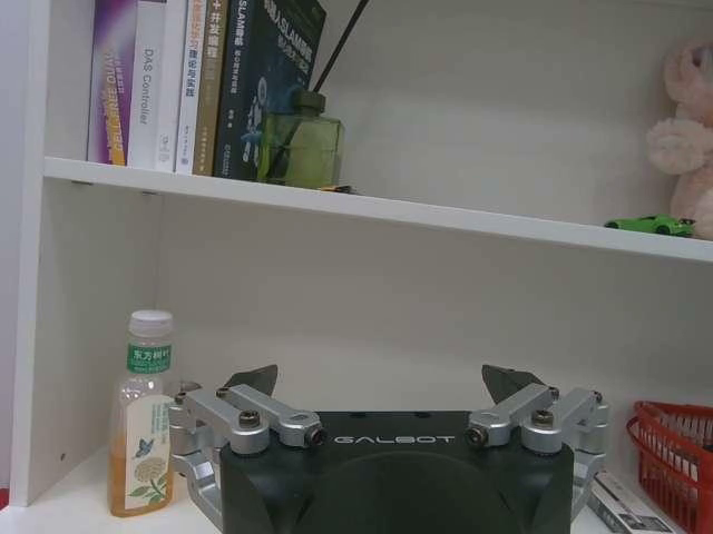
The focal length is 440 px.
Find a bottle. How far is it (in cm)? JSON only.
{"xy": [301, 144], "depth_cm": 50.3}
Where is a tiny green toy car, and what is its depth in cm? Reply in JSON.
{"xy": [664, 225], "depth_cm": 44.1}
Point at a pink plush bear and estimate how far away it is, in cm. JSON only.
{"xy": [682, 139], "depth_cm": 51.1}
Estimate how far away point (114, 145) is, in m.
0.455
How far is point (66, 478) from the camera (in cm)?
48.4
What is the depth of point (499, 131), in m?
0.619
